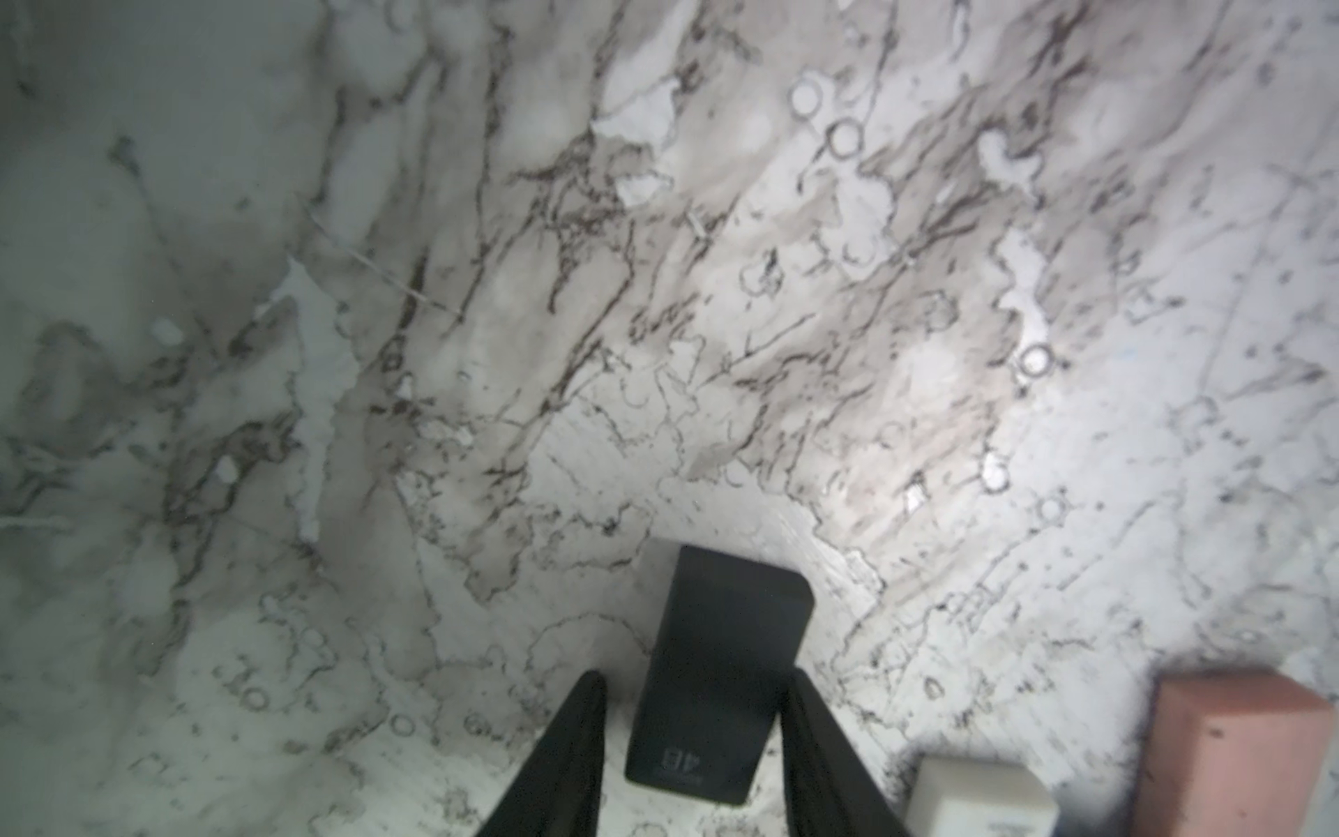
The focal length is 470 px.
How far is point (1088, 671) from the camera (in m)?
0.093
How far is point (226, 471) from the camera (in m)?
0.081
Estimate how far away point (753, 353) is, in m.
0.076
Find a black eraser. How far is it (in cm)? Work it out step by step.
Pixel: (741, 605)
Endpoints: (687, 794), (751, 561)
Size in pixels = √((751 - 687)² + (794 - 561)²) = 242 px
Actual size ≈ 4.4 cm
Distance = focal length × actual size / size in pixels = 470 × 4.4 / 242 = 8.5 cm
